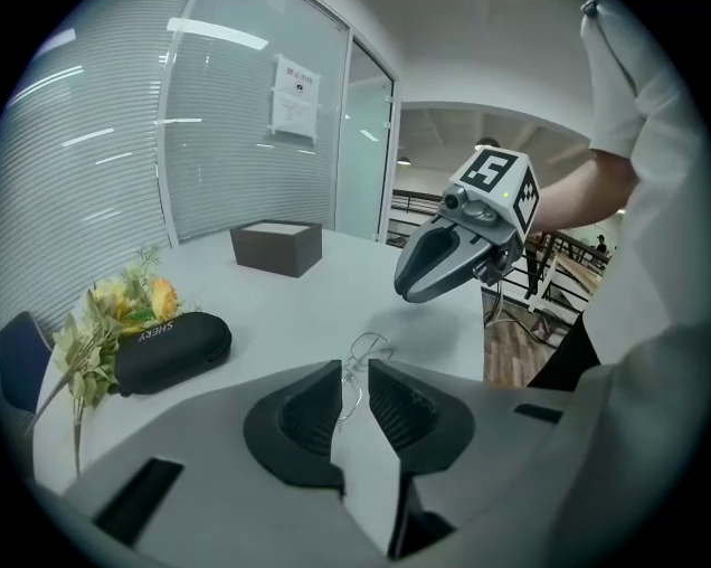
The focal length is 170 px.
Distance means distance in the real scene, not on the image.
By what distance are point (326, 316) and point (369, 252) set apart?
0.325 m

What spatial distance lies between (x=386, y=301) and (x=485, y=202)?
22.9cm

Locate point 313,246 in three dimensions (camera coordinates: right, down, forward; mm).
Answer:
(-104, -93, 405)

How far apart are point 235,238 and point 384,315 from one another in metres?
0.397

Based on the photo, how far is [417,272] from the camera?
0.632ft

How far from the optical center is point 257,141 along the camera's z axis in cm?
63.8

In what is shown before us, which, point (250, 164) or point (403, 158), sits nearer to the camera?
point (250, 164)

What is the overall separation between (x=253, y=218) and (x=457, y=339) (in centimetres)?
103.6

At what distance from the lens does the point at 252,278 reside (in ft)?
1.140

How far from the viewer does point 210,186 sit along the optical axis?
1.833 feet

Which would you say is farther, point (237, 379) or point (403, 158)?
point (403, 158)

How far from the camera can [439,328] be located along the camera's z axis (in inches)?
10.28

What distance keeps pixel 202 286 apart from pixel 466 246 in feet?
1.586

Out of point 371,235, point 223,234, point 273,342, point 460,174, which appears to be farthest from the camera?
point 371,235

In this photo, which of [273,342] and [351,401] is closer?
[351,401]

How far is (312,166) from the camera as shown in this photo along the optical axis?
3.299ft

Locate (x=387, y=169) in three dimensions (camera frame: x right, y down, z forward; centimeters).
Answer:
(42.5, -152.1, 195.1)

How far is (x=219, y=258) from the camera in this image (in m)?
0.427

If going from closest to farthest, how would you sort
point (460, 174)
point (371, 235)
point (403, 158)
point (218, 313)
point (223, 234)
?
point (460, 174), point (218, 313), point (223, 234), point (371, 235), point (403, 158)

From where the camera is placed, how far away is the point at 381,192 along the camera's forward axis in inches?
83.15

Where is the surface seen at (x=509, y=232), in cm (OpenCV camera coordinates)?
(14.8, -4.9, 12.5)

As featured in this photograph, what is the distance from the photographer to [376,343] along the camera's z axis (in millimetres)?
231

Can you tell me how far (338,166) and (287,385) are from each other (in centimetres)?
151.4
